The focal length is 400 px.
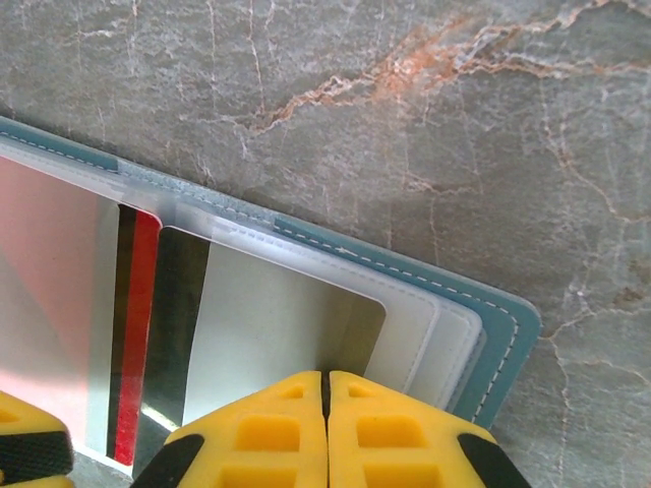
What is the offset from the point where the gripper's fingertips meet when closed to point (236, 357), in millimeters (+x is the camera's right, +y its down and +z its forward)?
(-23, -6, 5)

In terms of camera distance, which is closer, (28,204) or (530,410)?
(530,410)

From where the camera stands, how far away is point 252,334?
9.5cm

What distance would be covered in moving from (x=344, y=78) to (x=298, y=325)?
0.054 metres

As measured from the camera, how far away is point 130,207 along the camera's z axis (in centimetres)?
9.6

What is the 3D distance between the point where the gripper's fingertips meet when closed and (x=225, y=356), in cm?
2.8

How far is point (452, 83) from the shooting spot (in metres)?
0.072

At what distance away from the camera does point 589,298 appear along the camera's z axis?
75mm

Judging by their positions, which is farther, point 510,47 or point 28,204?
point 28,204

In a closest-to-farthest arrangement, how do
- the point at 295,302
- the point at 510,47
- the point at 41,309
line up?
1. the point at 510,47
2. the point at 295,302
3. the point at 41,309

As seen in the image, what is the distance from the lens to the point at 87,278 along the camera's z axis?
0.350 ft

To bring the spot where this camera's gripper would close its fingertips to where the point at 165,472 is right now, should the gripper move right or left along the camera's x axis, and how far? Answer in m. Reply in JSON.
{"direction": "left", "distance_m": 0.023}

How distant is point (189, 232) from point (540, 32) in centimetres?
8.0

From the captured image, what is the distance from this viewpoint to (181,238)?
94 millimetres

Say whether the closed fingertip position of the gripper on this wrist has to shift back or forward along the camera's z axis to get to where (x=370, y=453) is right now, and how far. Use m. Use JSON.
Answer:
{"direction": "back", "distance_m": 0.035}

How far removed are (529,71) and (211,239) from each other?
72mm

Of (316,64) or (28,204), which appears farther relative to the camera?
(28,204)

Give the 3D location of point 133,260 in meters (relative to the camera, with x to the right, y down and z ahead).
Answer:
(-0.049, 0.005, 0.100)

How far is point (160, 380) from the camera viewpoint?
4.22 inches

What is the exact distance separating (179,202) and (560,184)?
0.080 meters

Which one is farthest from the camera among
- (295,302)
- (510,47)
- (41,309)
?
(41,309)

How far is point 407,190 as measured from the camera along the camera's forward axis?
80mm

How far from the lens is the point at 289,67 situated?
0.080 meters

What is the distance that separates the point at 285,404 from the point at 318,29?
2.80 inches

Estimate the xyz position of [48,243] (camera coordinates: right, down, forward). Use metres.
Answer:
(-0.078, 0.001, 0.109)

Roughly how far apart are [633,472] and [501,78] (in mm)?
85

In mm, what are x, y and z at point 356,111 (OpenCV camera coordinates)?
(5, -26, 78)
